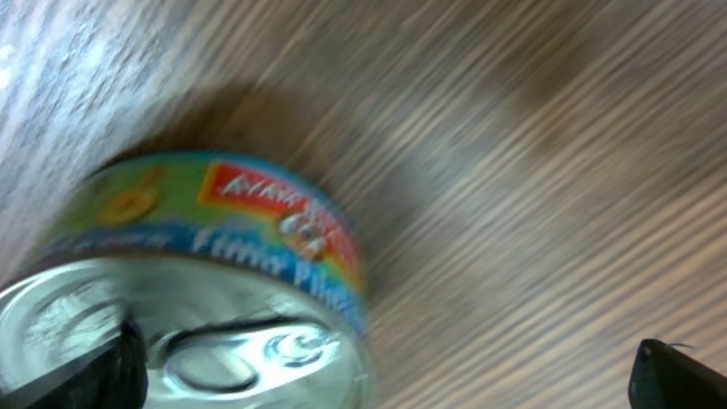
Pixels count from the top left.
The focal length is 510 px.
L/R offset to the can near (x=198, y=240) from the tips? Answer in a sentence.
The side-to-side move that centers the gripper on the can is 1.3 inches left.

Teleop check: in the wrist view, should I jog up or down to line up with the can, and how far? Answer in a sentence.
In the wrist view, the vertical jog that puts the tool tip in line with the can is 1.0 inches up.

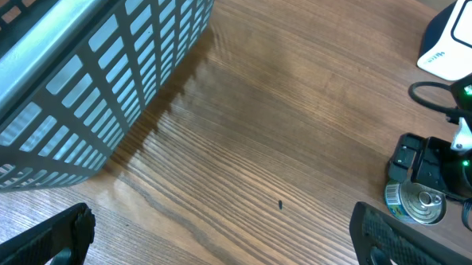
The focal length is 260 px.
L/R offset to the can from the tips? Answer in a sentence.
The side-to-side move that centers the gripper on the can is 10.6 inches right.

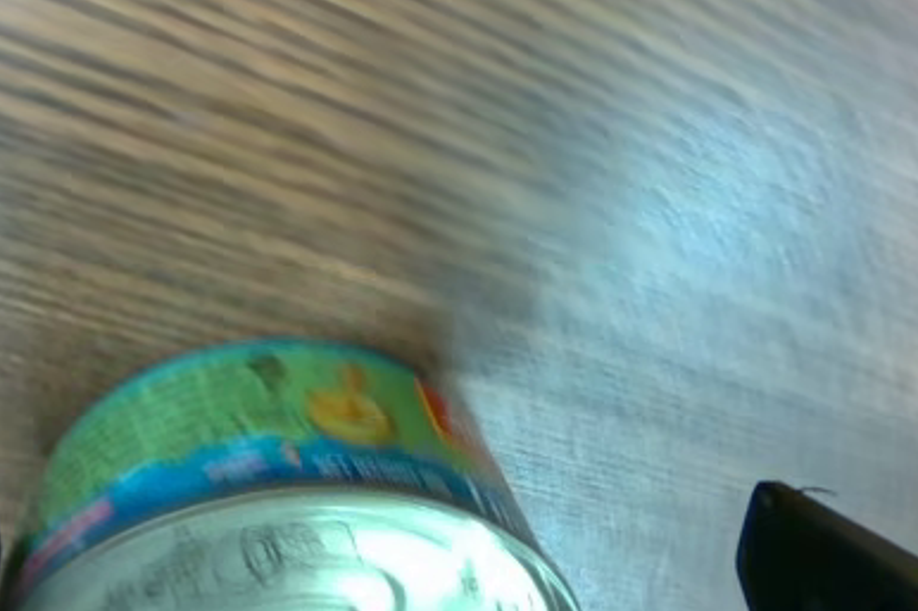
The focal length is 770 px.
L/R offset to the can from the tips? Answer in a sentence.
The side-to-side move that centers the gripper on the can is 0.4 inches left.

